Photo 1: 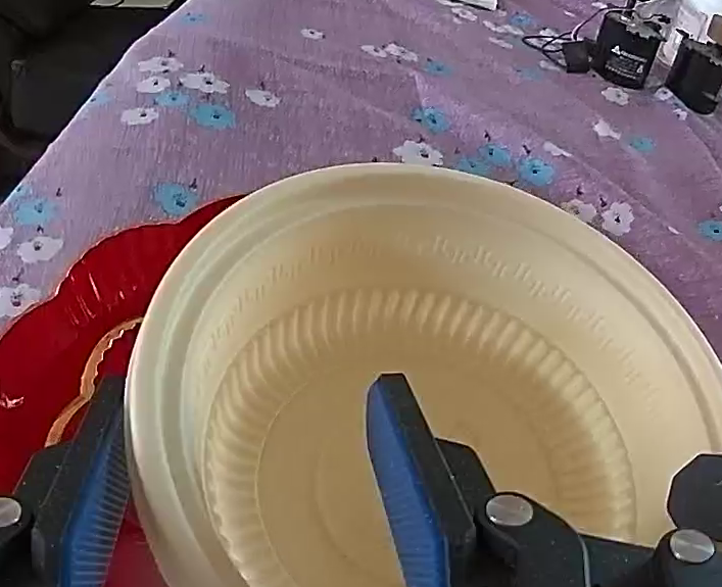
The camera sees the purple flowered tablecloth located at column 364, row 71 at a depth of 40.2 centimeters.
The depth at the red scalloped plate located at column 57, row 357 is 16.3 centimeters.
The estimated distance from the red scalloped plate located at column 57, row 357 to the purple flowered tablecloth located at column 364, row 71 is 30.5 centimeters.
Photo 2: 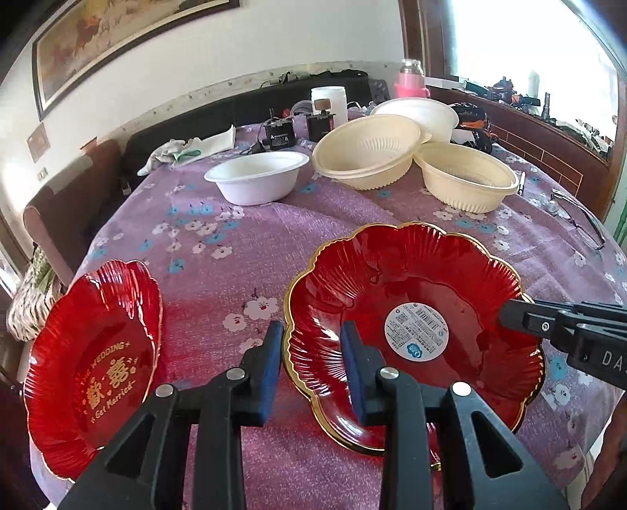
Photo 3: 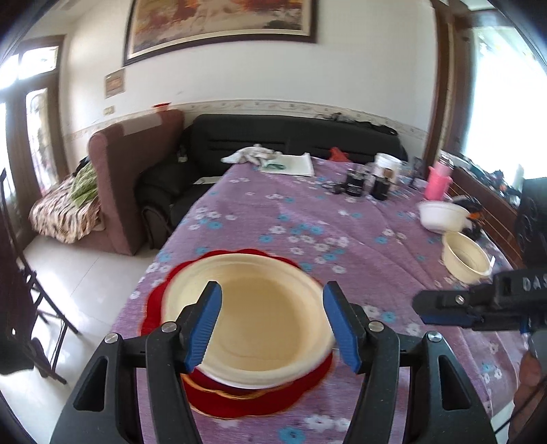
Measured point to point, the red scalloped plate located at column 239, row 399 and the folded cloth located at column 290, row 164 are 70.4 centimeters apart.
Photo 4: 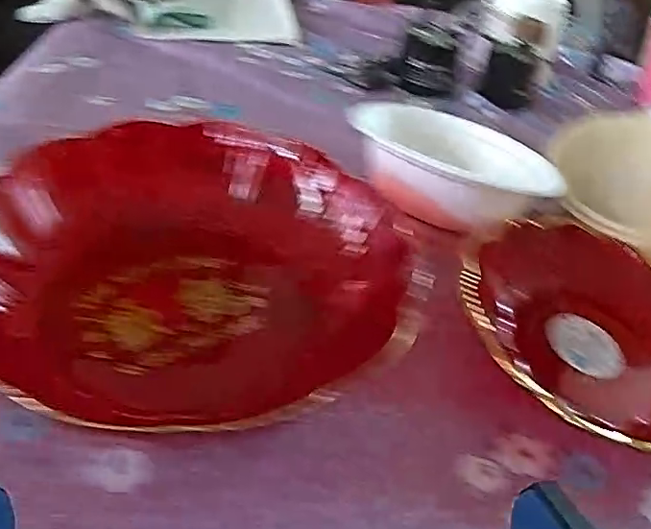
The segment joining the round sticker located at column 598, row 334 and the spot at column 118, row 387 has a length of 24.8 centimeters.
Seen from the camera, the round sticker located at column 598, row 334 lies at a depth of 30.1 centimeters.
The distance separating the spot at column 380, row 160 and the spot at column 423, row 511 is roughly 19.6 centimeters.
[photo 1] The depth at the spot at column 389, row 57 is 44.4 centimeters.
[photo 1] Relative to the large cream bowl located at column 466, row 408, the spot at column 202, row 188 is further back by 11.2 centimeters.
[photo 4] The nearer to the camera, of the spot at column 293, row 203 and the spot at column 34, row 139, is the spot at column 293, row 203.
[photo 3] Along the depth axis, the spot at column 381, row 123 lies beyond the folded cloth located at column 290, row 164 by 84.0 centimeters.
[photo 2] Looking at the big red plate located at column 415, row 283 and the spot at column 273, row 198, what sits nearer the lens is the big red plate located at column 415, row 283.
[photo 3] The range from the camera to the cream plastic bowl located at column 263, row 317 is 20.0 centimeters.
